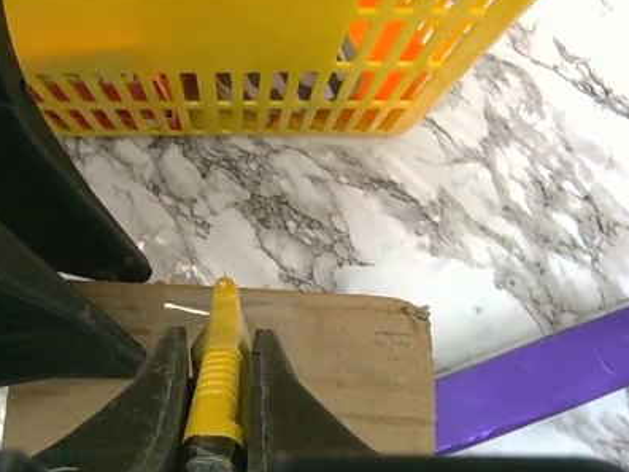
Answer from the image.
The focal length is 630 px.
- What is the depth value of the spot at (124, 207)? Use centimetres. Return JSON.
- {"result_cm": 40.5}
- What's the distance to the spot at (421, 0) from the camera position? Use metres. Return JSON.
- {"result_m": 0.257}
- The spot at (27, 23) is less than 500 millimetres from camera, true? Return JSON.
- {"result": true}
